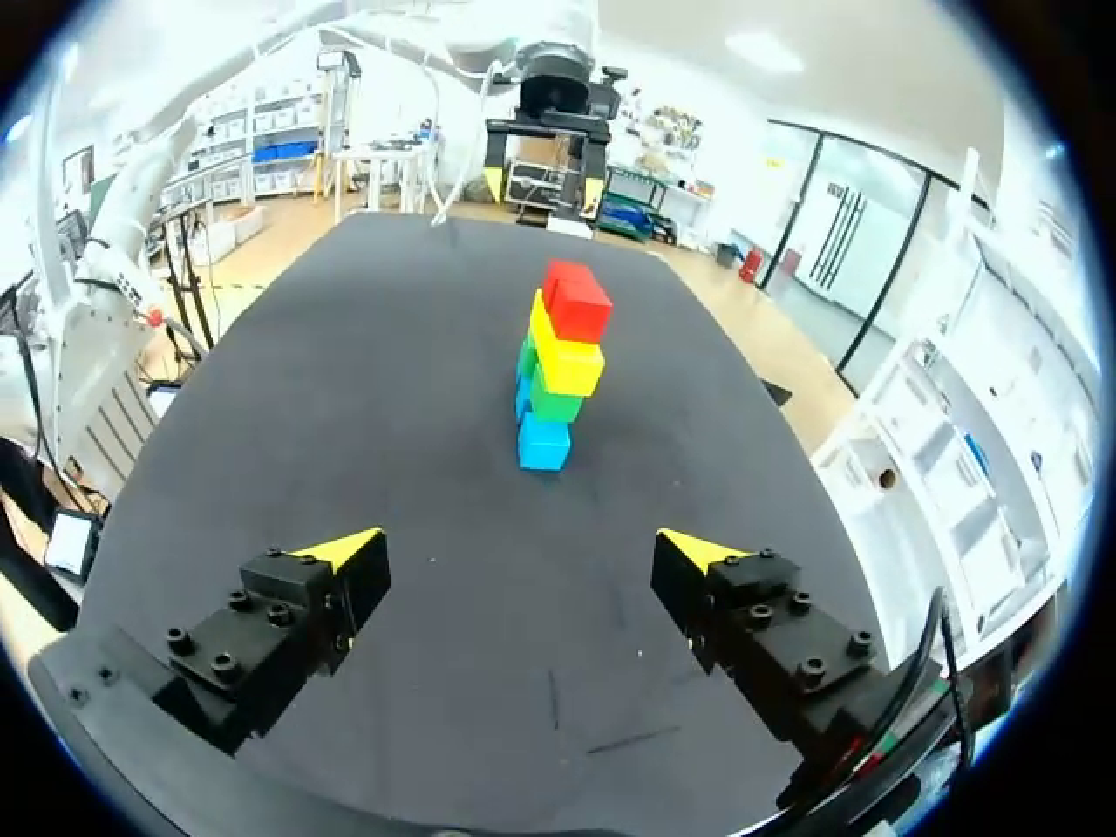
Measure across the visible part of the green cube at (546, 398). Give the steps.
Actual span ≈ 3.6 cm
Endpoints: (532, 387), (574, 419)
Span in the image = √((574 - 532)² + (419 - 387)²) = 53 px
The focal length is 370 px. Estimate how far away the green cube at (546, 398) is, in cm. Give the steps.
Distance = focal length × actual span / span in the image = 370 × 3.6 / 53 = 25.1 cm
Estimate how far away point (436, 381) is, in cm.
31.3
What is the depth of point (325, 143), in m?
2.790
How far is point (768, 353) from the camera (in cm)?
241.5
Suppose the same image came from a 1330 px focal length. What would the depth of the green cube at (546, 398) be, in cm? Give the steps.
Distance = focal length × actual span / span in the image = 1330 × 3.6 / 53 = 90.3 cm
